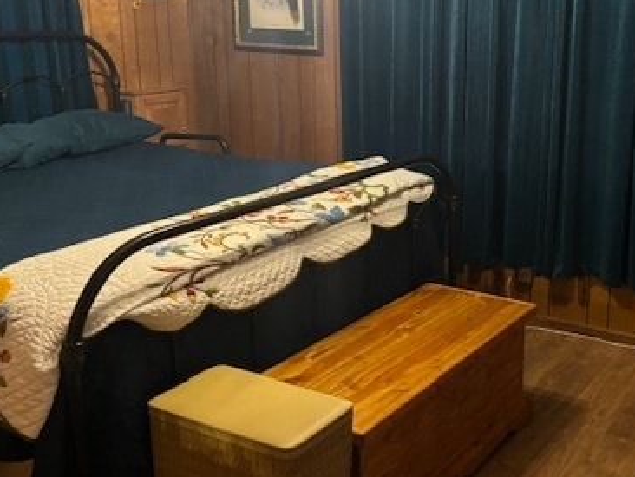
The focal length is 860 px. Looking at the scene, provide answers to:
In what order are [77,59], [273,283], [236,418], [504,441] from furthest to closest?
[77,59] > [504,441] > [273,283] > [236,418]

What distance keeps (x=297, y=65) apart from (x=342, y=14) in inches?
17.4

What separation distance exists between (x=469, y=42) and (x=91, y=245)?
6.59 ft

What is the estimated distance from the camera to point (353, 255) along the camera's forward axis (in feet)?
9.02

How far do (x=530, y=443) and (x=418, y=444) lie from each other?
2.19ft

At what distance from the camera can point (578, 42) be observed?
3342 millimetres

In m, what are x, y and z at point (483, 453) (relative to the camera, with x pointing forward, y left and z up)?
(2.67, -0.51, -0.67)

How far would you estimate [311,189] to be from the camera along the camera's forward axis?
8.23ft

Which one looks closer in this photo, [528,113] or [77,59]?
[528,113]

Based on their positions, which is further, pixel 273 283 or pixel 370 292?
pixel 370 292

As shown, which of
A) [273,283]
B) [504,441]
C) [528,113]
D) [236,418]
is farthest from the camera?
[528,113]

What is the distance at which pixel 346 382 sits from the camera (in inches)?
90.9

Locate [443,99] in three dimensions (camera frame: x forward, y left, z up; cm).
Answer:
(381, -56, 62)

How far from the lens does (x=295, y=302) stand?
2572 mm

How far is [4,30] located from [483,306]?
2.51m

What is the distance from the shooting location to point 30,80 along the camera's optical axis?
4061mm

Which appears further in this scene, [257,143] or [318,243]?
[257,143]

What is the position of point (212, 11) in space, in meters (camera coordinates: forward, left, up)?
(4.65, 0.55, 1.21)

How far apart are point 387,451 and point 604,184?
174cm

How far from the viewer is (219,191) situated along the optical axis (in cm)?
308

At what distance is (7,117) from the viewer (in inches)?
158

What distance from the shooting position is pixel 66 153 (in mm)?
3751

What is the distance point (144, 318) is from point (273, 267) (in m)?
0.43
